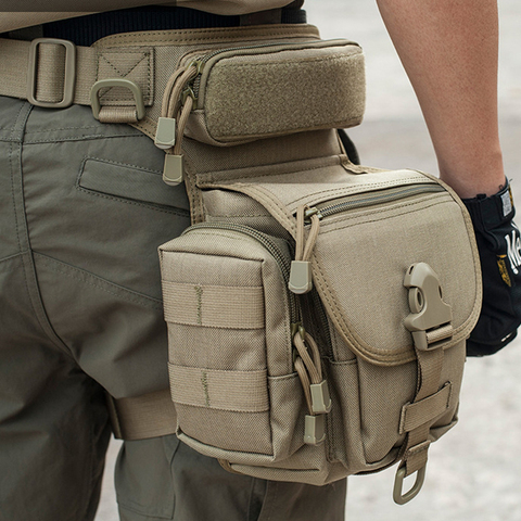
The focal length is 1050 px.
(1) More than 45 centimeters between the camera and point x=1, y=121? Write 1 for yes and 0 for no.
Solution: 1
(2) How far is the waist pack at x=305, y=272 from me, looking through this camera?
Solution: 64.8 centimeters
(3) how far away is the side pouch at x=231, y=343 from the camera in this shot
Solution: 66.5 centimeters
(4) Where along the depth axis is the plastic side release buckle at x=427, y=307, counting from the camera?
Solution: 68.4 centimeters
